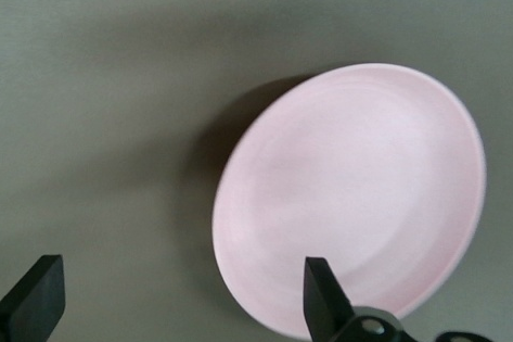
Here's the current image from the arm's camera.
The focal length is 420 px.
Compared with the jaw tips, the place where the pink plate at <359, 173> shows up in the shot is higher.
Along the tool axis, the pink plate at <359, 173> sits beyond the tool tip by 5.6 in.
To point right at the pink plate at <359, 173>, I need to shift 4.7 in right and 0.6 in up.
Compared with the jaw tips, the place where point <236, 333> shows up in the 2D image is lower.
